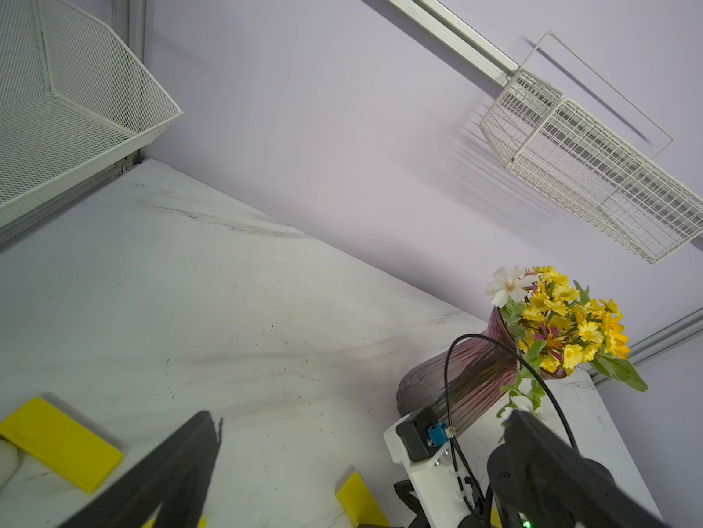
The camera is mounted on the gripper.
Question: What's the distance between pixel (410, 49) and pixel (487, 358)?
[1] 64 cm
[2] 41 cm
Answer: [2] 41 cm

Question: Find the distance between pixel (410, 49) and the camera.
[1] 42 cm
[2] 63 cm
Answer: [1] 42 cm

Question: Pixel (204, 318) or pixel (27, 438): which one is farther away from the camera?
[1] pixel (27, 438)
[2] pixel (204, 318)
Answer: [2] pixel (204, 318)

